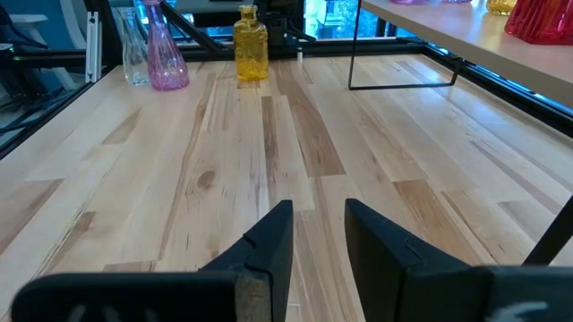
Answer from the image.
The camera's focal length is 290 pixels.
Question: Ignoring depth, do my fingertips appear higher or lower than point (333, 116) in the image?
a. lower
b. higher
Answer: a

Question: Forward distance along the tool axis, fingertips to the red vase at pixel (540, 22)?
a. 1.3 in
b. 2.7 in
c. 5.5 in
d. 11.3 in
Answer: c

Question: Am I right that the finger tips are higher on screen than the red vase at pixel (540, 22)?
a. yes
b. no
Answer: b

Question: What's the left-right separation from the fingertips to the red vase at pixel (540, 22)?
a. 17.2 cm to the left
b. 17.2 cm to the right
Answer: b

